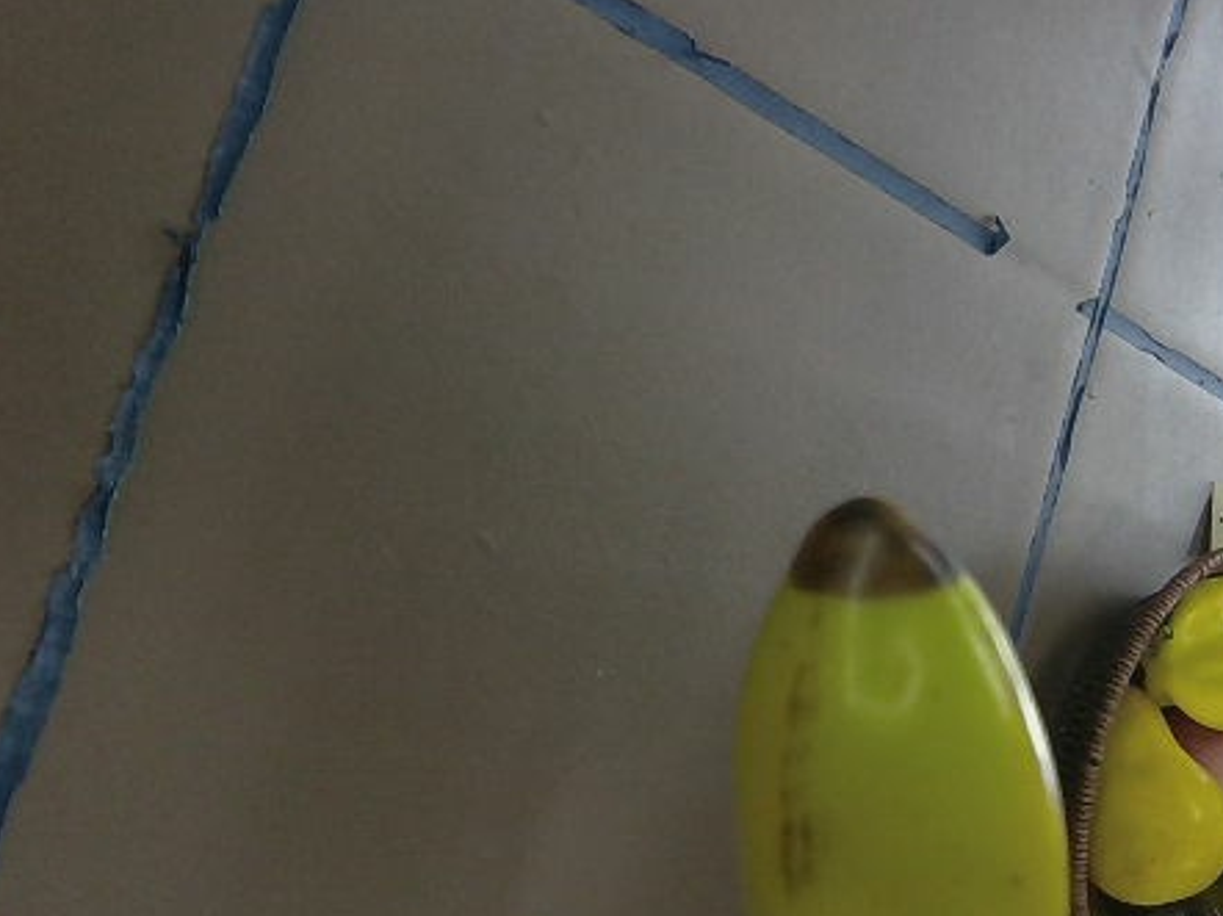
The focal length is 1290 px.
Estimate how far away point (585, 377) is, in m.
0.395
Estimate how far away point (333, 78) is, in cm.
32.8
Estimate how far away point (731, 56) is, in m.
0.422
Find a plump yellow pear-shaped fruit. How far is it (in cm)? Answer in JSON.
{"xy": [1166, 831], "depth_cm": 55.4}
